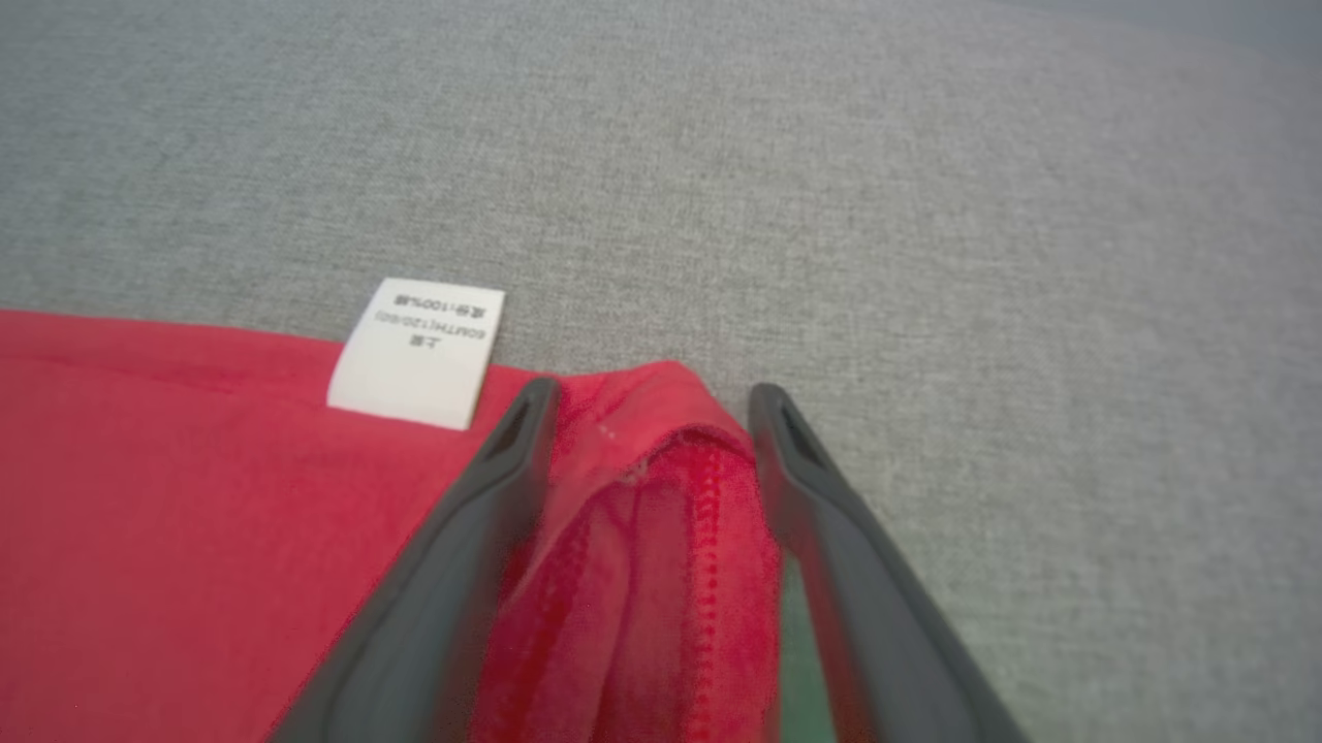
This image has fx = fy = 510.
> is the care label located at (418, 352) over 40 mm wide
no
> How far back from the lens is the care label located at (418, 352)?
99 mm
